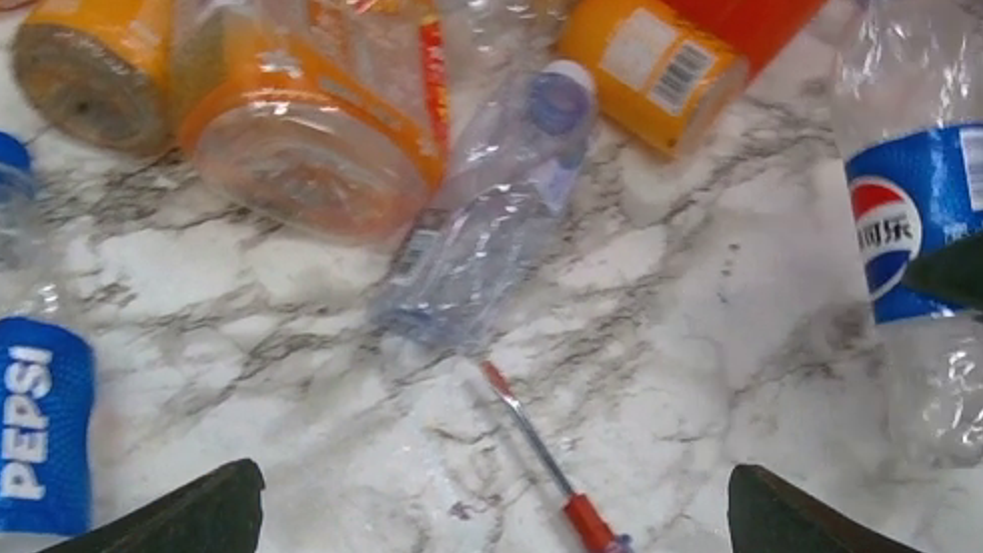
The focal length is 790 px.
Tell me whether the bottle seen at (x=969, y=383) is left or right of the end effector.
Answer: Right
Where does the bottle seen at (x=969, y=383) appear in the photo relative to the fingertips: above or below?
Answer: Above
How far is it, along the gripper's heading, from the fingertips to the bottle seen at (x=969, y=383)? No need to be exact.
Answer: 0.12 m
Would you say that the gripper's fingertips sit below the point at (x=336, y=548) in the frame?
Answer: No
